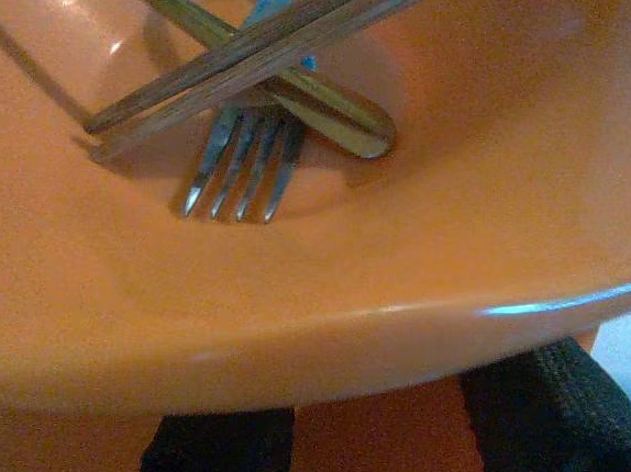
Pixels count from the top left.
**Question:** how far away is the surface at (98, 33) from the surface at (139, 38)
**Answer:** 12 mm

**Question:** Which has the larger depth value, the surface at (239, 188) or the surface at (139, 38)?
[a] the surface at (239, 188) [b] the surface at (139, 38)
**Answer:** [b]

**Question:** What depth would a depth sensor at the camera report for the surface at (228, 437)?
[a] 99 mm [b] 63 mm
**Answer:** [b]

**Question:** How far are the surface at (210, 118) and the surface at (228, 437) from each other?
[a] 377 mm [b] 141 mm [c] 231 mm [d] 86 mm
**Answer:** [d]

**Question:** How far from the camera would you say the surface at (98, 33) is?
[a] 137 mm [b] 282 mm
**Answer:** [a]

**Question:** I'd like to know the distance between the surface at (317, 164) and the surface at (318, 399).
[a] 38 mm [b] 75 mm
**Answer:** [b]

